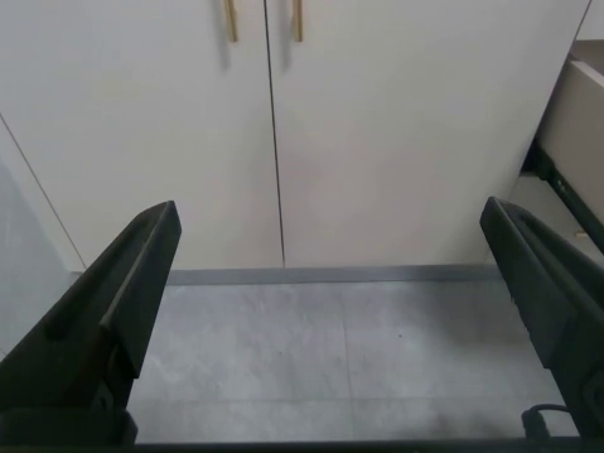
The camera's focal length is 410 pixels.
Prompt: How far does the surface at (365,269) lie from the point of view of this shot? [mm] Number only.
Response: 947

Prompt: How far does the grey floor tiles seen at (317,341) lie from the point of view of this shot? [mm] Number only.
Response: 855

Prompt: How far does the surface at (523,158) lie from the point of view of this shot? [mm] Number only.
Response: 665

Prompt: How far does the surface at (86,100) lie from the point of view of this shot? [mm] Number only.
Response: 587

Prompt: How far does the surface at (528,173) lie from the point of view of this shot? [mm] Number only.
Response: 692

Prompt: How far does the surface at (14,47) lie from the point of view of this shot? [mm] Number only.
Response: 534

